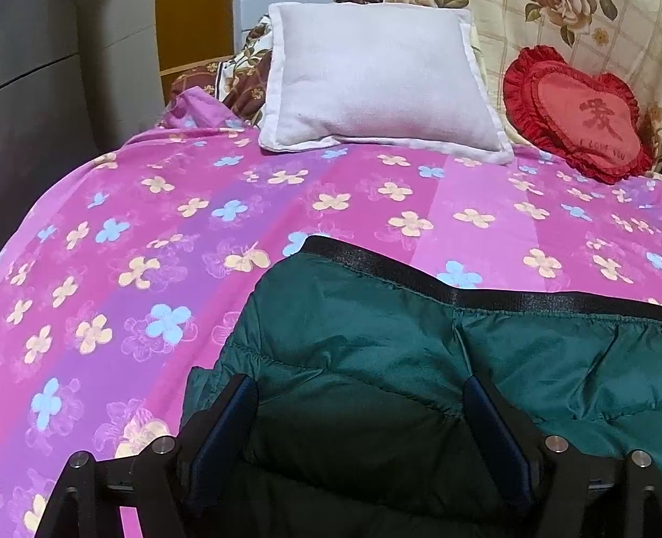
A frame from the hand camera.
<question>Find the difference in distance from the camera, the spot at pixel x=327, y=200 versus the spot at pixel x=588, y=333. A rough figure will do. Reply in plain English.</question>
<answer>Depth difference is 20 centimetres.</answer>
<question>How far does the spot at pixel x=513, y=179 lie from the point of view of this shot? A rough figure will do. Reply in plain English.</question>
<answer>Looks like 39 centimetres.</answer>
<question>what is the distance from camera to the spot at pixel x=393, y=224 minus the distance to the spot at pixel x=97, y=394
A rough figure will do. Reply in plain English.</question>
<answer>About 13 centimetres.</answer>
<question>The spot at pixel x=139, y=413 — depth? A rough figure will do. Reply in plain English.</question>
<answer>It's 16 centimetres away.</answer>
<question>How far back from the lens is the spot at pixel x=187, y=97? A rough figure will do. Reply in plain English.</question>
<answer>Depth: 54 centimetres.</answer>
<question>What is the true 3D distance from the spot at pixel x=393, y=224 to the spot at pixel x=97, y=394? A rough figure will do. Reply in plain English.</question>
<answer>About 28 centimetres.</answer>
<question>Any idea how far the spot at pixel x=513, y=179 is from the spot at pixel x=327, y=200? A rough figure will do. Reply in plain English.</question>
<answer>approx 27 centimetres</answer>
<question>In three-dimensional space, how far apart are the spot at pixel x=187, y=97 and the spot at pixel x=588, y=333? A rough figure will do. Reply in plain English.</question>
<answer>Best guess: 70 centimetres.</answer>
